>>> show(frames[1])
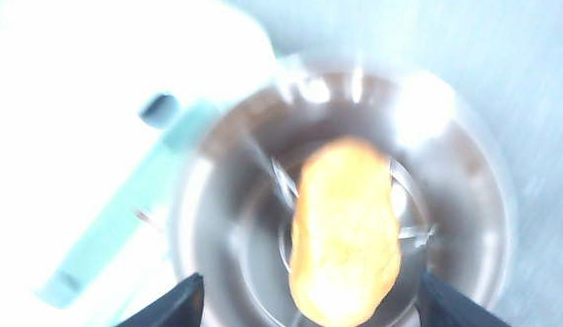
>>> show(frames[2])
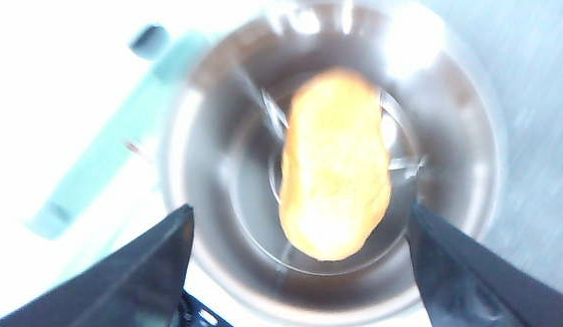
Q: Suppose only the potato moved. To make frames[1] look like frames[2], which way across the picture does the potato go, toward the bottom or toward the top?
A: toward the top
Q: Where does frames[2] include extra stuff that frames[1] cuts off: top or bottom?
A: bottom
